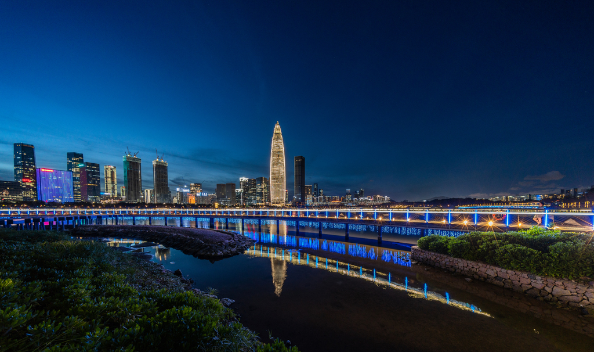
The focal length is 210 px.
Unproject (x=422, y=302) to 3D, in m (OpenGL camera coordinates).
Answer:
(7.33, -7.37, -12.12)

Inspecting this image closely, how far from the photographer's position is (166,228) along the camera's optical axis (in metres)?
35.1

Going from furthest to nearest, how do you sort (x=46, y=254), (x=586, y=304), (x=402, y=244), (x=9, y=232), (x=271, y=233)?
(x=271, y=233) → (x=402, y=244) → (x=9, y=232) → (x=586, y=304) → (x=46, y=254)

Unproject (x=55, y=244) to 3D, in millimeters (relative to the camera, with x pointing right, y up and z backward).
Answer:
(-12081, -3437, -10375)

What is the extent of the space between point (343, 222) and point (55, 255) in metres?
29.9

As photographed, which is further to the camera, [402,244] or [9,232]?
[402,244]

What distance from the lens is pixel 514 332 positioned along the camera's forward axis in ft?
30.8

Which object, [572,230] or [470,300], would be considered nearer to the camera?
[470,300]

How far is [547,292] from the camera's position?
11578 mm

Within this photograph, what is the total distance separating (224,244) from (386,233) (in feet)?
121

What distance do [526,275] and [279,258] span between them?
1857cm

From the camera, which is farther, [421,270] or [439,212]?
[439,212]

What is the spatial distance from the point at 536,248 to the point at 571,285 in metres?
2.77

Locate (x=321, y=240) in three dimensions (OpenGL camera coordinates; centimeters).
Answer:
(372, -998, -3203)

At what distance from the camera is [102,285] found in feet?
21.5

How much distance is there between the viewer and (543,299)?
11.6m

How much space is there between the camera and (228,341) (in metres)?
4.74

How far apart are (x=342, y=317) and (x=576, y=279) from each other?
40.5ft

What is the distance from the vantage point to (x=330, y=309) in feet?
38.2

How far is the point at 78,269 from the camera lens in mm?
7406

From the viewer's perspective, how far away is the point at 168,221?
246ft

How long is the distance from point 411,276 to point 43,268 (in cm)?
2027

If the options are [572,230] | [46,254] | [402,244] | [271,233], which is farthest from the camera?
[271,233]
